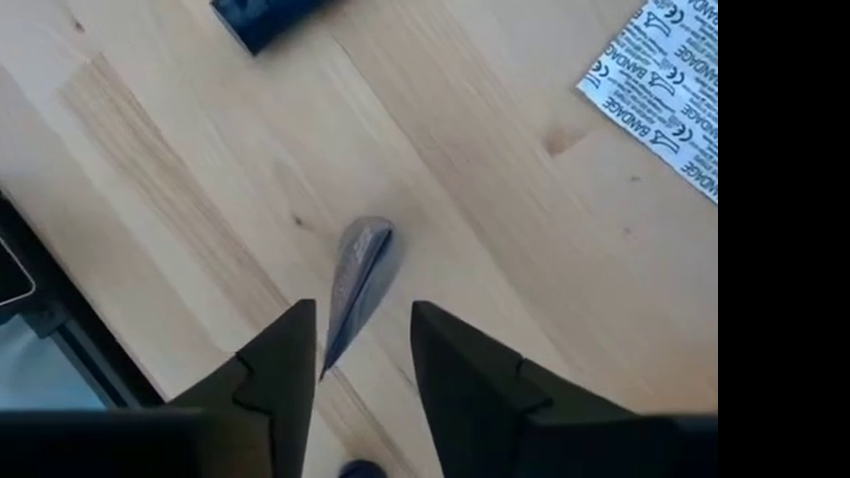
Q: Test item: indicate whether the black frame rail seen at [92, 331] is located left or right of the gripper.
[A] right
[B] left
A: B
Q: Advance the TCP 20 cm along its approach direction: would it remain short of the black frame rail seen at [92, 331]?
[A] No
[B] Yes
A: A
